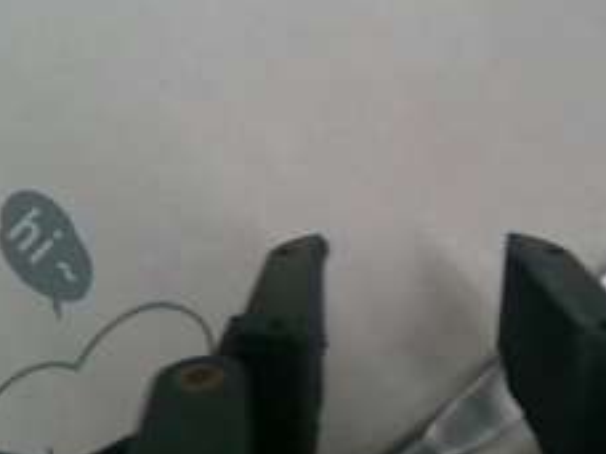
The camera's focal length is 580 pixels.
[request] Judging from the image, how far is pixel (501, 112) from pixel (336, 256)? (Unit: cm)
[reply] 5.2 cm
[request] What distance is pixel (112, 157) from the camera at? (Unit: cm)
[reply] 15.0 cm
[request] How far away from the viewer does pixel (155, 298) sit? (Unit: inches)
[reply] 5.6 in
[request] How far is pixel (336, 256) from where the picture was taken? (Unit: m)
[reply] 0.135 m
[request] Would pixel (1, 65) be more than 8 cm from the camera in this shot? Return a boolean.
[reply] True
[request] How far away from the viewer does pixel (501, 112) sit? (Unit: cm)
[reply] 13.4 cm
